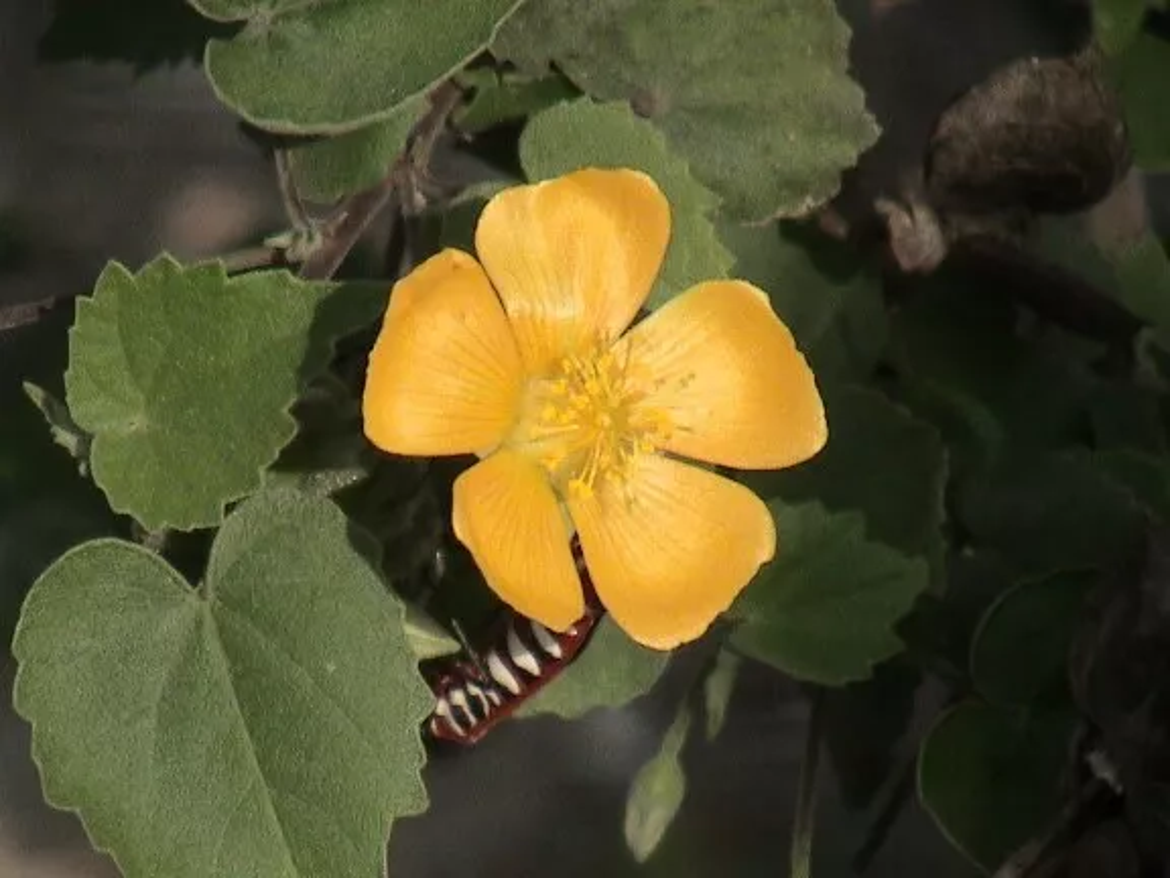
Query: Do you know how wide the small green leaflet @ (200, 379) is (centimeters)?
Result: 2.4 cm
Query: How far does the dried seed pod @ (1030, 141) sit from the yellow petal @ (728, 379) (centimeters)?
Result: 4.6 cm
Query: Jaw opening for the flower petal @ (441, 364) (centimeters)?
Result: 1.4 cm
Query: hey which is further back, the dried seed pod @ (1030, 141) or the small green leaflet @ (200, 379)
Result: the dried seed pod
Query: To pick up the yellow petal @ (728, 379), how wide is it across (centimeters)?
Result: 1.5 cm
